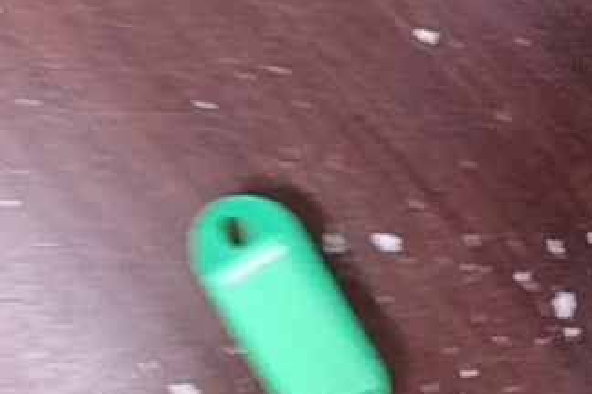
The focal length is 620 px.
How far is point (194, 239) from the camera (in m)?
0.115
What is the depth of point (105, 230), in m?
0.115
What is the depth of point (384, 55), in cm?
11.7
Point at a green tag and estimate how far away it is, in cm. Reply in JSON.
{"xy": [280, 303], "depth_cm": 10.8}
